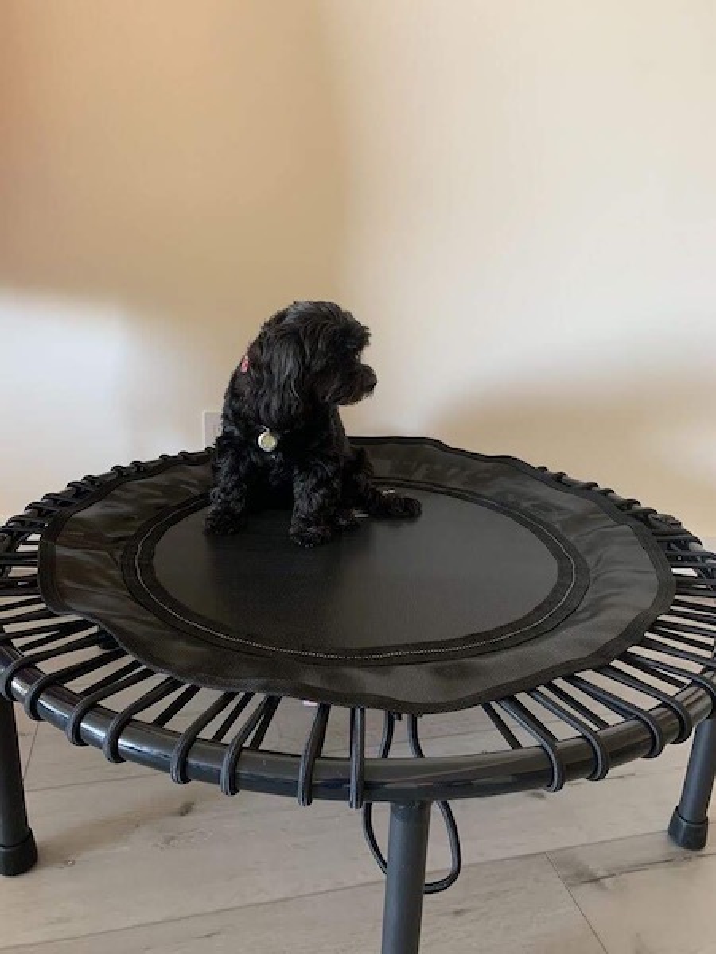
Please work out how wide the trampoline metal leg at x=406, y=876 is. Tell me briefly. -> Somewhere near 0.04 m.
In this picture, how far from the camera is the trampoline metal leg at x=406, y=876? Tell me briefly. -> The depth is 1.36 m.
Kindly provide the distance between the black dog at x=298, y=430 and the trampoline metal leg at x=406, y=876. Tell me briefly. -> About 0.67 m apart.
